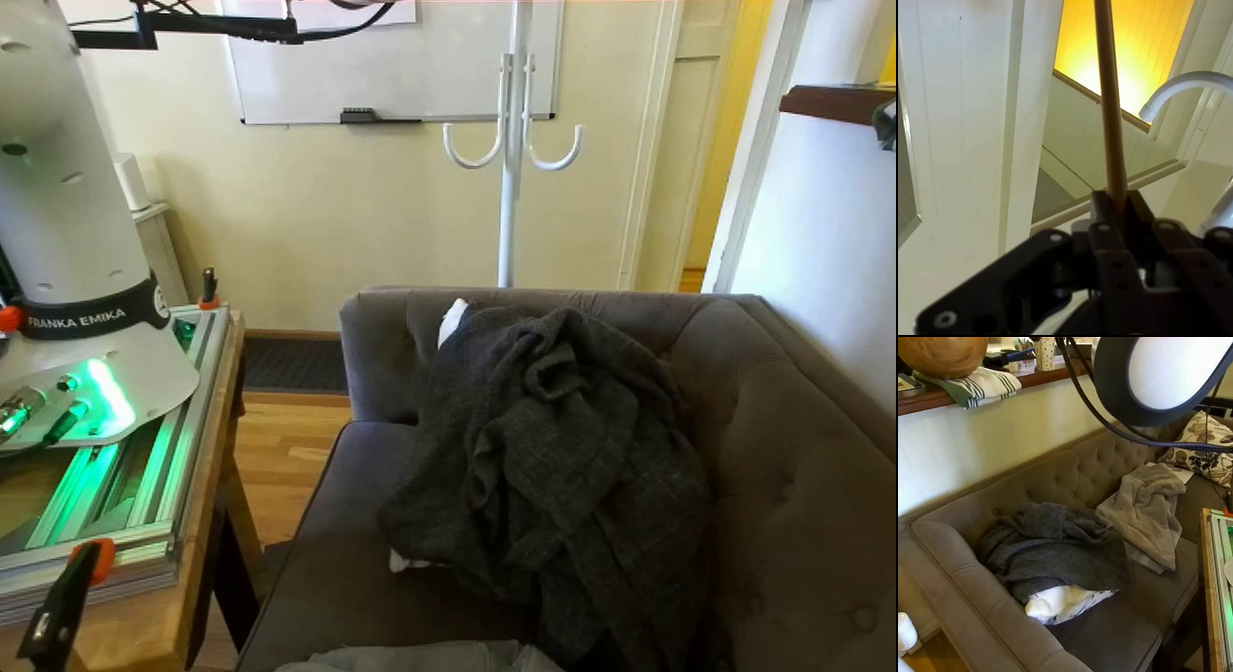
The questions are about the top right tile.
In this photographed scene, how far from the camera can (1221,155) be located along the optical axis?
129.3 cm

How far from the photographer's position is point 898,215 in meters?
1.807

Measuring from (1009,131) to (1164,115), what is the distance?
2.986ft

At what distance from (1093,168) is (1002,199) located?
1074 mm

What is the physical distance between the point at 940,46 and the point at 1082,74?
150.5cm

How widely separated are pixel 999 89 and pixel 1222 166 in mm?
972

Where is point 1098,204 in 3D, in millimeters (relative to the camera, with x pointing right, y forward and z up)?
(14, 152, -16)

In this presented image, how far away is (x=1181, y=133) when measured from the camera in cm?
139.9

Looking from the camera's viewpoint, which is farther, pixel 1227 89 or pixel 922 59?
pixel 922 59

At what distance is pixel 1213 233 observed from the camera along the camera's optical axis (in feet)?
0.397

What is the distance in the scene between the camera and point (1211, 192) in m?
1.365

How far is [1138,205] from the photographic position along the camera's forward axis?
147 mm

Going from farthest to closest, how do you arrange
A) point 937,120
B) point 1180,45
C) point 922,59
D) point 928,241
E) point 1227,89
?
point 1180,45, point 928,241, point 937,120, point 922,59, point 1227,89

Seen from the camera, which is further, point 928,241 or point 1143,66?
point 1143,66

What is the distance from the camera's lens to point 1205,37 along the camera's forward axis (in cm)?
124.8

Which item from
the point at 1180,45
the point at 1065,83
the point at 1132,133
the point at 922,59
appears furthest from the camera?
the point at 1065,83

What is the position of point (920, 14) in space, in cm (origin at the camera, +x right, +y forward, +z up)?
(-21.5, 50.2, 22.7)

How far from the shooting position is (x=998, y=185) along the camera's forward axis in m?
0.801

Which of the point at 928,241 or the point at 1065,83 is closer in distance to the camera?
the point at 928,241

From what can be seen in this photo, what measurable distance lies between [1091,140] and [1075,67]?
51.1 cm

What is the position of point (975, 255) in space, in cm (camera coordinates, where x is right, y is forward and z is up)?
(-23.3, 88.1, -23.0)

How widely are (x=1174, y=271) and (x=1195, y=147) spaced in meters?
1.353

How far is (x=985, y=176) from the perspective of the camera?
0.760 meters
